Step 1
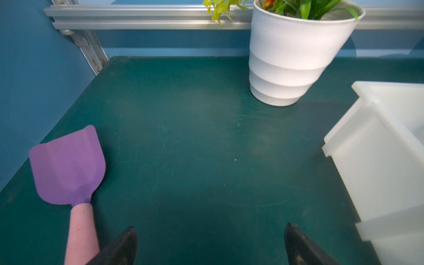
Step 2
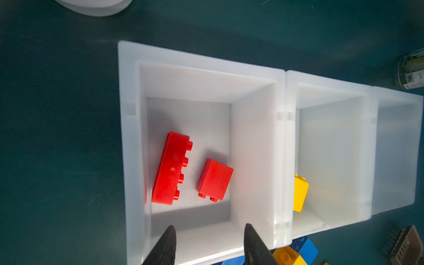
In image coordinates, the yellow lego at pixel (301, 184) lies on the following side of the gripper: right.
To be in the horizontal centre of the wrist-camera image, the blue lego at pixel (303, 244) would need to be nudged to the left.
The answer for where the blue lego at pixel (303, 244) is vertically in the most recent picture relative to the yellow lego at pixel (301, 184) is down.
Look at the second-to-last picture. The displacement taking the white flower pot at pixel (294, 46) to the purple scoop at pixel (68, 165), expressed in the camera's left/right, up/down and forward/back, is 0.269 m to the left, 0.130 m down and 0.003 m forward.
